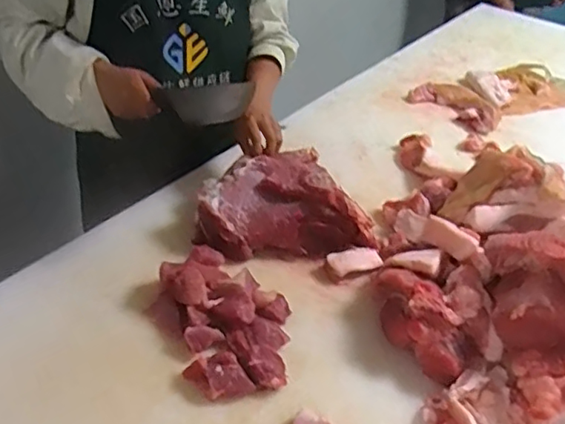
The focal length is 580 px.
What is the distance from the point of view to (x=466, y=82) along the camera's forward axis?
131.9 cm

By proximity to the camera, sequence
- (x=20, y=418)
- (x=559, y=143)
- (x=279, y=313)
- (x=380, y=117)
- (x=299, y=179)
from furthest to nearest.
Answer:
(x=380, y=117) > (x=559, y=143) > (x=299, y=179) > (x=279, y=313) > (x=20, y=418)

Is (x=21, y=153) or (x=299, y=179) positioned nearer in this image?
(x=299, y=179)

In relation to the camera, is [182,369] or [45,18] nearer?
[182,369]

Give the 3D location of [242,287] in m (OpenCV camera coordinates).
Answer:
(-0.051, 0.096, 0.738)

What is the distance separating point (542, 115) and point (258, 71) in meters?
0.619

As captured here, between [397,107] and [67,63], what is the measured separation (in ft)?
2.266

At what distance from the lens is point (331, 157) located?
1.068m

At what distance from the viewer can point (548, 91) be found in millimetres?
1297

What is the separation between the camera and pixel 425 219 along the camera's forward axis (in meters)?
0.874

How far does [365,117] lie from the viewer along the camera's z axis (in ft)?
4.054

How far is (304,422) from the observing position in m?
0.621

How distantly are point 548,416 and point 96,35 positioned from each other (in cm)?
80.2

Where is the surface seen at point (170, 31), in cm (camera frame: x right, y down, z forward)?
(-17.3, -28.0, 90.1)

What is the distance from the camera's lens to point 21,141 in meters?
1.286

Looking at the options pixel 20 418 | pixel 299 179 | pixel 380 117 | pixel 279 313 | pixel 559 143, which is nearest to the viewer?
pixel 20 418

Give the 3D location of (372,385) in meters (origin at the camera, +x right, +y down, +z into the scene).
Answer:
(0.108, 0.209, 0.698)

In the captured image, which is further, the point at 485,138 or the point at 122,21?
the point at 485,138

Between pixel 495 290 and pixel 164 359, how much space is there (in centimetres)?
42.2

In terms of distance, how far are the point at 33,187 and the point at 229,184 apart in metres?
0.723

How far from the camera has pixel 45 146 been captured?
1.319m

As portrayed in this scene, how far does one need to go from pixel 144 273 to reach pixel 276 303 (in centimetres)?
19.6

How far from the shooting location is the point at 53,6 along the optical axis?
2.912 ft
